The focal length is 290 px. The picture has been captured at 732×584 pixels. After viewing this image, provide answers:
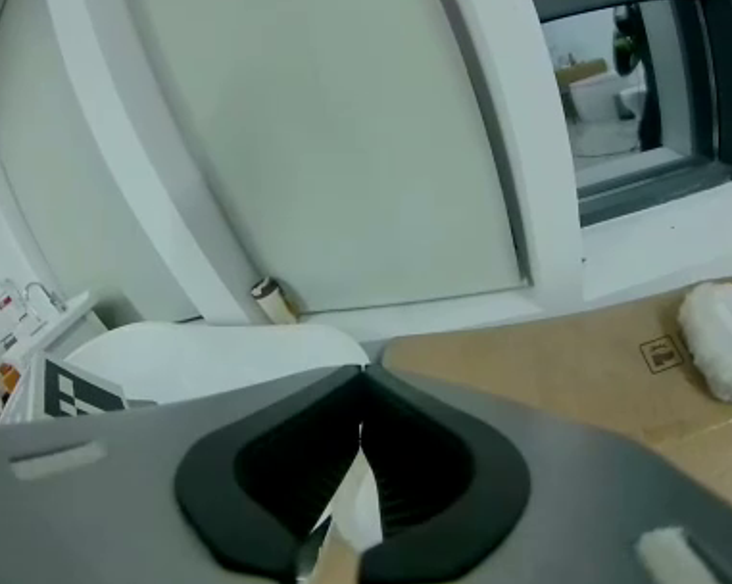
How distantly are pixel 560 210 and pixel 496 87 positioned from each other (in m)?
0.251

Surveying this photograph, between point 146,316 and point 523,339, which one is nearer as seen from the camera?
point 523,339

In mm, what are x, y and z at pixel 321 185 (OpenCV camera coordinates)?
(-117, -275, 711)

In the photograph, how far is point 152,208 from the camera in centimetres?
70.8

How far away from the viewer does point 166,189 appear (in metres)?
0.660

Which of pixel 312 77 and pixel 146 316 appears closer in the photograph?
pixel 312 77

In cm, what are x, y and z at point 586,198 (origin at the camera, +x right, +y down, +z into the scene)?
(70.9, -26.7, 75.5)

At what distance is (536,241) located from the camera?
509 mm

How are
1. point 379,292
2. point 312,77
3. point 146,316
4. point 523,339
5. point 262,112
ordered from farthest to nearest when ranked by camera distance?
1. point 146,316
2. point 379,292
3. point 262,112
4. point 312,77
5. point 523,339

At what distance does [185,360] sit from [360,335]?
60.4 centimetres

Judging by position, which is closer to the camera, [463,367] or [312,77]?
[463,367]

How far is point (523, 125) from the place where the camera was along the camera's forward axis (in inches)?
15.15

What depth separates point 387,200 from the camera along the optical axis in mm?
705

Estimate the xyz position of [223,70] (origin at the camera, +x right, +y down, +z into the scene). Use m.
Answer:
(-0.373, -0.551, 0.555)

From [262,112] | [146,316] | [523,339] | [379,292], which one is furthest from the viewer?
[146,316]

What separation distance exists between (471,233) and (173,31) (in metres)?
0.997

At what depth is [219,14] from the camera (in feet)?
1.518

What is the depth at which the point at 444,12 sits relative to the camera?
0.411m

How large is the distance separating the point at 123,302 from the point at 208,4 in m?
1.529

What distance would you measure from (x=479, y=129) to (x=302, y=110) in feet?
1.392

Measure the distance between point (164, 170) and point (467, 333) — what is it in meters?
0.852

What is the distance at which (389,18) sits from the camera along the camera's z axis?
438 millimetres

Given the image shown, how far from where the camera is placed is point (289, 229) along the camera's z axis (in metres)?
0.813
